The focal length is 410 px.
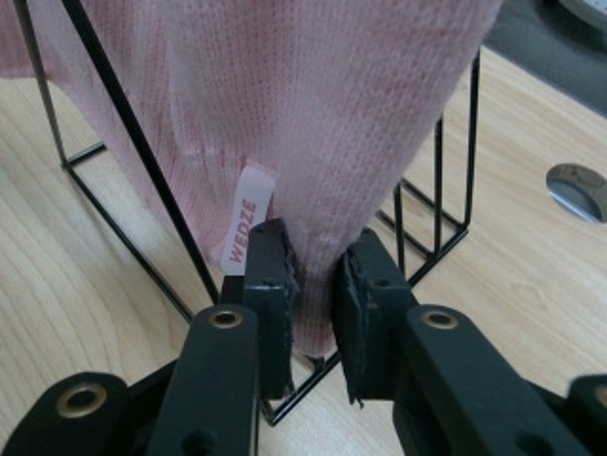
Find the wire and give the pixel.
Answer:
(137, 145)

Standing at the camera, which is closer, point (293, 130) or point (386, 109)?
point (386, 109)

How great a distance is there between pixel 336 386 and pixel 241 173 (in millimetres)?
124

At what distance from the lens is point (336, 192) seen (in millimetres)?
84

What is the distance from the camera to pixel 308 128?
0.084 meters

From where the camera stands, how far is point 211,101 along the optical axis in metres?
0.102

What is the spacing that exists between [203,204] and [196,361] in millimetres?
91

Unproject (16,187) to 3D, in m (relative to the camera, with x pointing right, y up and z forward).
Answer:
(-0.168, 0.024, 0.227)

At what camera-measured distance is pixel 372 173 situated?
80 mm

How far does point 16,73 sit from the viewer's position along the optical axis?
0.160 m

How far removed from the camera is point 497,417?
0.173 ft

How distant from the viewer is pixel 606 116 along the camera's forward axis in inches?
50.31

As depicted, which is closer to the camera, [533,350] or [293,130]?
[293,130]

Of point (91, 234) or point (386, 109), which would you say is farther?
point (91, 234)

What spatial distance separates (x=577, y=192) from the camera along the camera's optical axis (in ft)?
0.947

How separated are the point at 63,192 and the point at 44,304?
0.227 feet

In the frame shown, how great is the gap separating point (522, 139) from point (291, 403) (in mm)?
249

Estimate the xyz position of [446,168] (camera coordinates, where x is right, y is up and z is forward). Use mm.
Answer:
(95, 40, 283)
